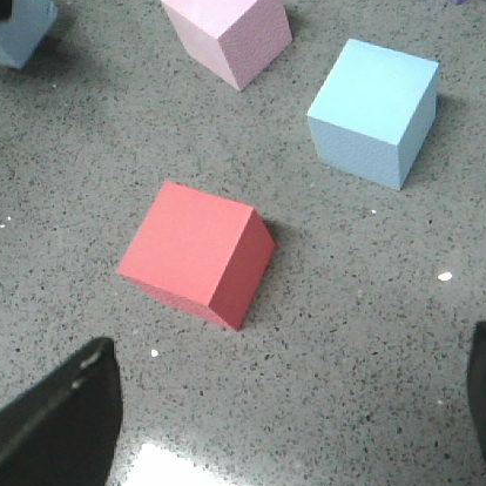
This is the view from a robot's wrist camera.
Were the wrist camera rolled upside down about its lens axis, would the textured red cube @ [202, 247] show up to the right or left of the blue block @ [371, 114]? right
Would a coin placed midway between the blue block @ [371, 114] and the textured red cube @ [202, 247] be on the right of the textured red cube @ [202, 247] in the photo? yes
